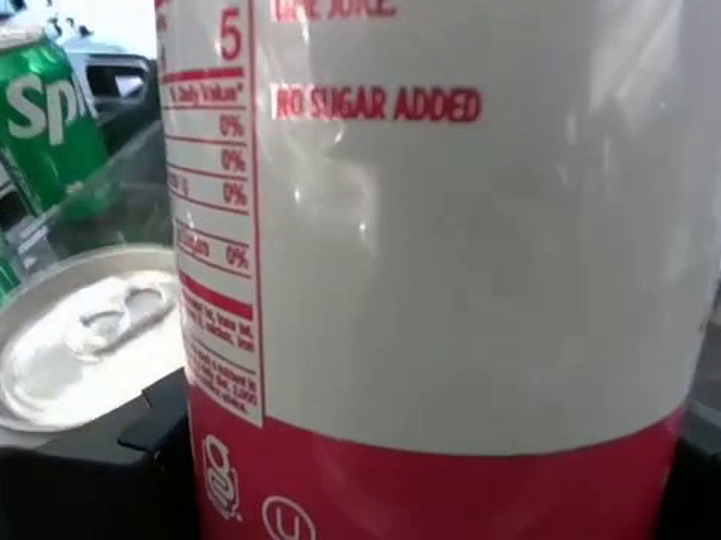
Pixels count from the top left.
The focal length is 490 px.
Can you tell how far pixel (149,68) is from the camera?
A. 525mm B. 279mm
A. 525mm
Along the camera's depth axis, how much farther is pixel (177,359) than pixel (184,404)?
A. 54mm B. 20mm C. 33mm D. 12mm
C. 33mm
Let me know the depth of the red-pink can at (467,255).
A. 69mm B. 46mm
B. 46mm
